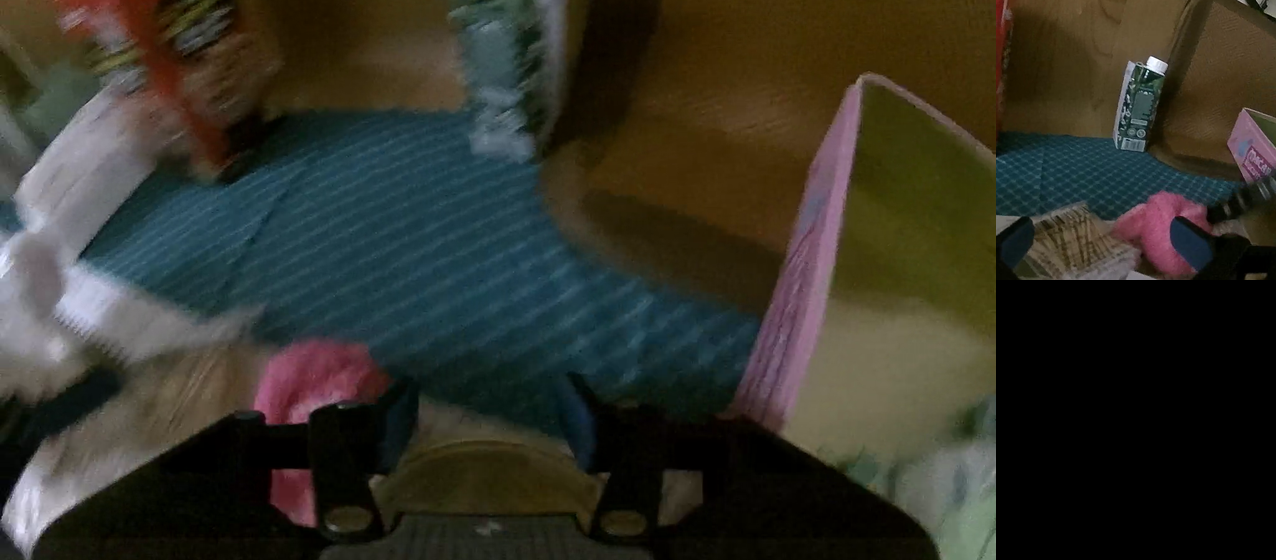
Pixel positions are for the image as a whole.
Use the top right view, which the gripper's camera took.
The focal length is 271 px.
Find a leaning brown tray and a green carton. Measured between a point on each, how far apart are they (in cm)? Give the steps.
Leaning brown tray: pixel (1237, 82), depth: about 40.3 cm
Green carton: pixel (1140, 104), depth: about 34.3 cm
Gap across the image: about 18.6 cm
Depth gap = 40.3 - 34.3 = 6.0 cm
Distance = sqrt(gap across the image^2 + depth gap^2) = sqrt(18.6^2 + 6.0^2) = 19.5 cm
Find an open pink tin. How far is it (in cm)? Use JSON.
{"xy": [1258, 147], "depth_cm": 31.4}
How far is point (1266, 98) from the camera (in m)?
0.42
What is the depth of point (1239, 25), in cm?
35.6
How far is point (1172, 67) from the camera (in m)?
0.38
